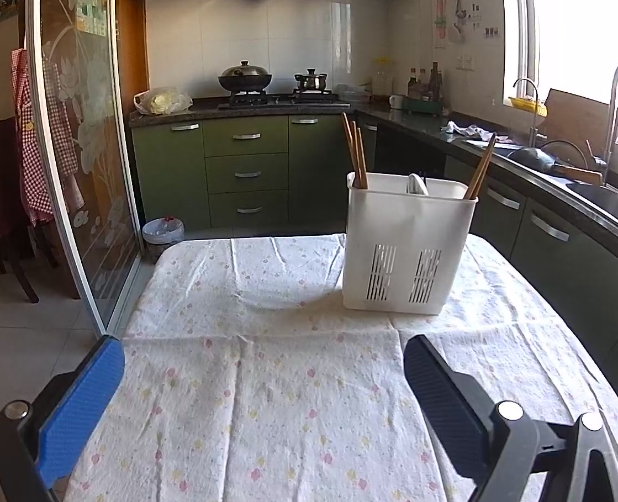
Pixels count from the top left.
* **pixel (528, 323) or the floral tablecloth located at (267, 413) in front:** The floral tablecloth located at (267, 413)
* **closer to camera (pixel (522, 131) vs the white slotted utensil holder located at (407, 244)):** The white slotted utensil holder located at (407, 244)
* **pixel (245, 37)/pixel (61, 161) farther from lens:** Pixel (245, 37)
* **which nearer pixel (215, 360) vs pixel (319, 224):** Pixel (215, 360)
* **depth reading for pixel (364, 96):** 2.208 meters
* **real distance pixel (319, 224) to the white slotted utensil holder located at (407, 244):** 1.822 meters
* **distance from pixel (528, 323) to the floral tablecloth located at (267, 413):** 0.356 meters
